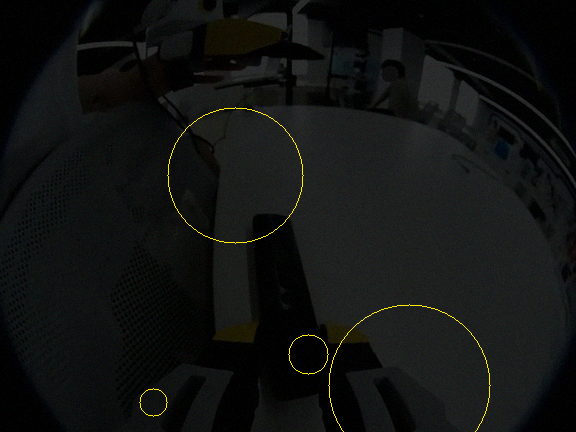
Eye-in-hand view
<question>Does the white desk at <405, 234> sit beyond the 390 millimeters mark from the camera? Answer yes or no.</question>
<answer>no</answer>
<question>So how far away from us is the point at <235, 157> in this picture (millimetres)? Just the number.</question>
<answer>289</answer>
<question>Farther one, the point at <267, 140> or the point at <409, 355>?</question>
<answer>point at <267, 140></answer>
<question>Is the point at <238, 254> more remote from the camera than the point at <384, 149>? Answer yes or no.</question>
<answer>no</answer>
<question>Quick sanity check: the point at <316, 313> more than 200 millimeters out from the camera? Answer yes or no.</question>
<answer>no</answer>
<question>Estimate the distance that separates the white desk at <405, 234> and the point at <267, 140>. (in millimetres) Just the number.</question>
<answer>293</answer>
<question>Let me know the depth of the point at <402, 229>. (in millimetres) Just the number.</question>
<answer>191</answer>
